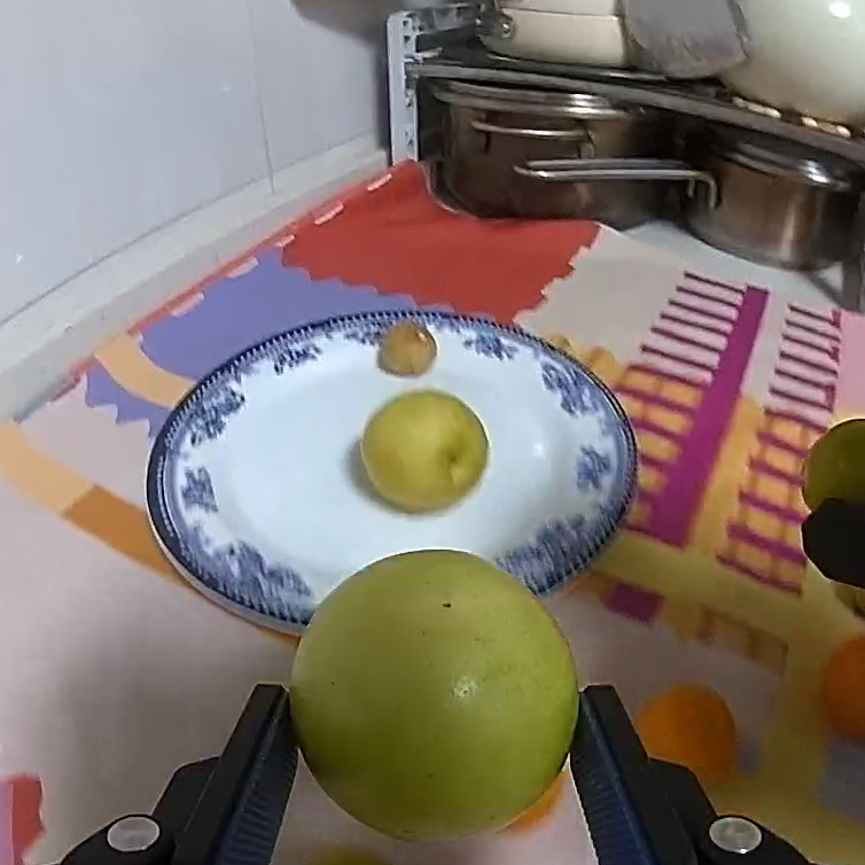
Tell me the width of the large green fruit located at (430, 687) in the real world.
About 4.3 cm
